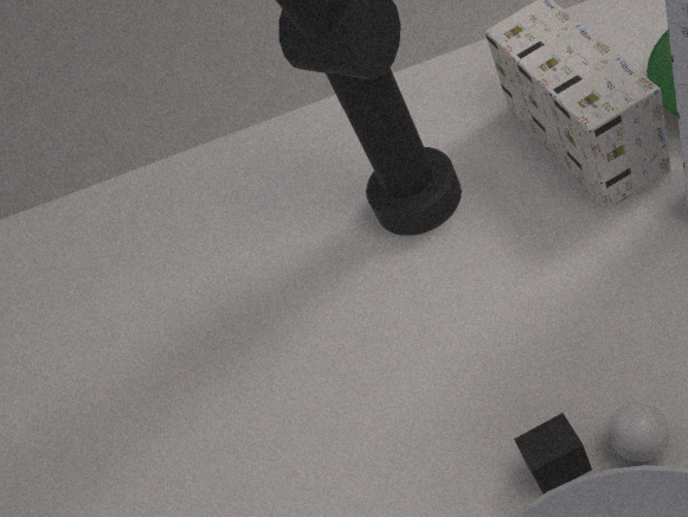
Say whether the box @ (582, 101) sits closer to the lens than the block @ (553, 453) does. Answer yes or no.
No.

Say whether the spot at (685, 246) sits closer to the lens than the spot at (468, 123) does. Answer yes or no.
Yes.

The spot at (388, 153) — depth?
72.7cm.

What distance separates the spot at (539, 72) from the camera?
71.3cm.

